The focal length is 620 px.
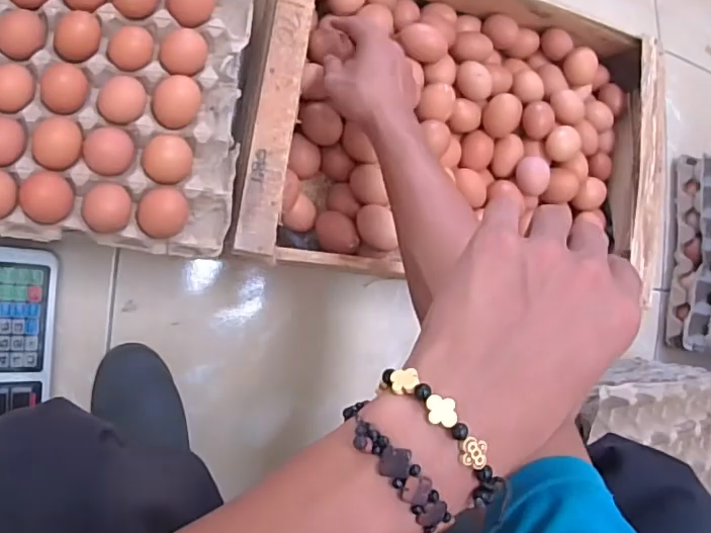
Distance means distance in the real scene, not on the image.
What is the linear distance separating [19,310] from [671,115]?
1.010 m

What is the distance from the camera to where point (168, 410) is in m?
0.633

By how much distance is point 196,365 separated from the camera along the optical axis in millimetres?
684

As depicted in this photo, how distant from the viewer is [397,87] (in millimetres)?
550

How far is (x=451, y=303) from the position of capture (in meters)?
0.234

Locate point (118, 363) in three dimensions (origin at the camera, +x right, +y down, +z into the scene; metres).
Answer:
(-0.255, 0.107, 0.636)

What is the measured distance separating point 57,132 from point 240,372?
35.2 centimetres

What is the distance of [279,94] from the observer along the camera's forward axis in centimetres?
57.1

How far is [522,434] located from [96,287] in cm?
68.8

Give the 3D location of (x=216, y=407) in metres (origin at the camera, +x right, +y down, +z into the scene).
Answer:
(-0.156, 0.163, 0.689)

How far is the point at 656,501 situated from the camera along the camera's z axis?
0.400 metres

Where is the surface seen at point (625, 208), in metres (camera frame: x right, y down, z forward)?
(0.367, -0.075, 0.780)

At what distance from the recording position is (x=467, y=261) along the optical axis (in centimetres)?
24.2

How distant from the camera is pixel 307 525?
0.197 meters

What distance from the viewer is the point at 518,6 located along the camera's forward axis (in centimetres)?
70.9
